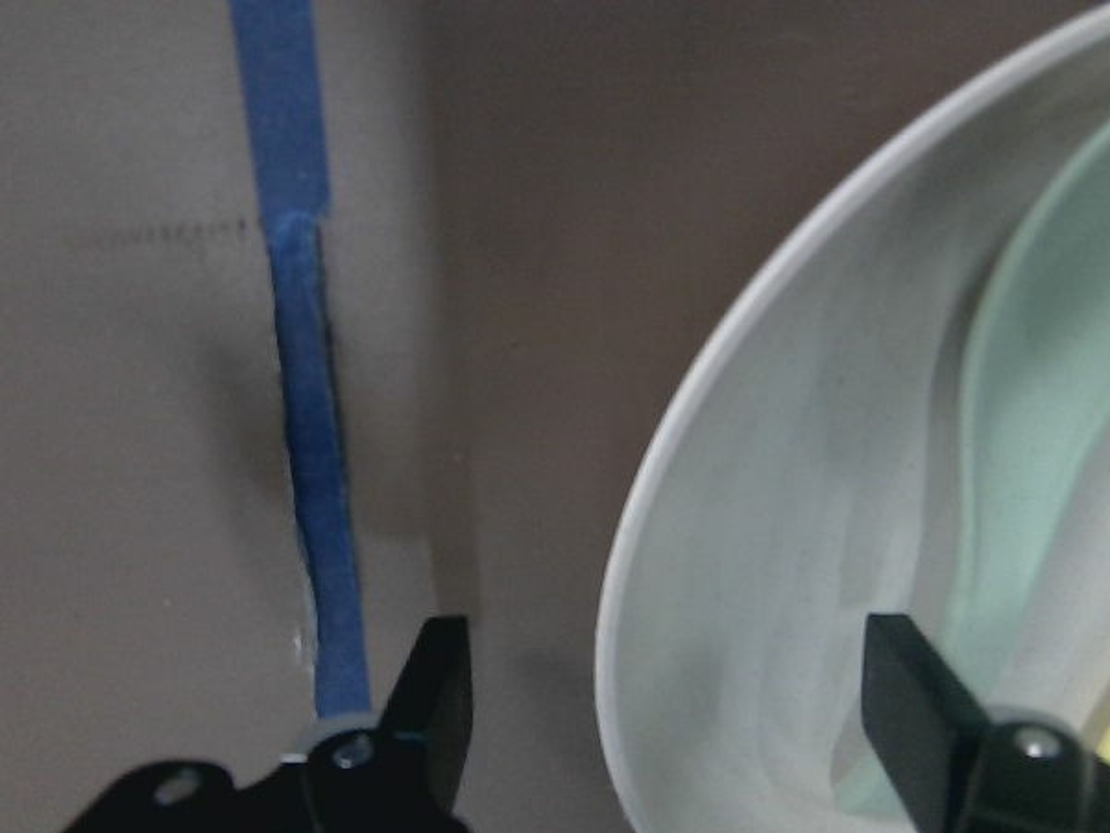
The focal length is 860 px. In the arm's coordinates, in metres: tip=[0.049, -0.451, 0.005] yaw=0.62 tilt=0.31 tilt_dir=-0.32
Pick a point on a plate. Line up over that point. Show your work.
Plate: at (776, 610)
Going straight down, the gripper lands at: (660, 628)
Error right in the image ≈ 0.024 m
Error up in the image ≈ -0.001 m
Image right, in the arm's axes = (cos(yaw), sin(yaw)) = (cos(0.62), sin(0.62)) = (0.814, 0.581)
Image up, in the arm's axes = (-sin(yaw), cos(yaw)) = (-0.581, 0.814)
Move = error right · image right + error up · image up = 0.024 · (0.814, 0.581) + (-0.001) · (-0.581, 0.814) = (0.020, 0.013) m
New position = tip + move = (0.049, -0.451) + (0.020, 0.013) = (0.069, -0.438) m
Length of the move = √(0.020² + 0.013²) = 0.024 m
Lined up before the move (within 0.02 m)? 0.024 ≥ 0.02, so no
